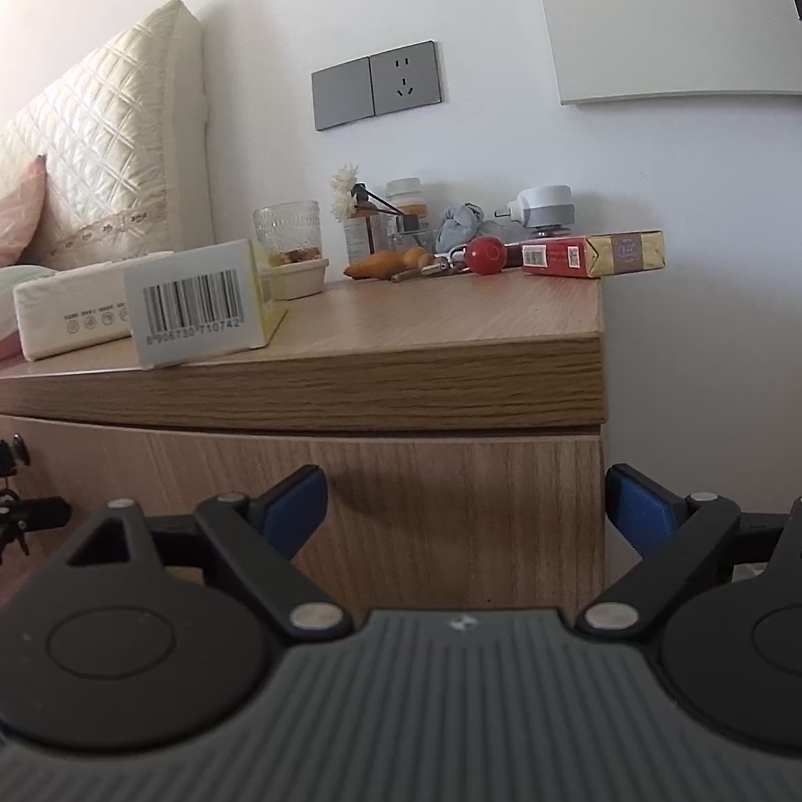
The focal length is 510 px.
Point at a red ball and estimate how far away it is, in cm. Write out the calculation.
Location: (485, 256)
Edge pixels: (464, 255), (506, 255)
Apparent size = 506 - 464 = 42 px
True size ~ 3.0 cm
Depth = focal length * true size / apparent size = 510 * 3.0 / 42 = 36.4 cm
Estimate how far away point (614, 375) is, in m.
0.583
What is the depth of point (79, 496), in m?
0.223
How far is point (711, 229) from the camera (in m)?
0.514
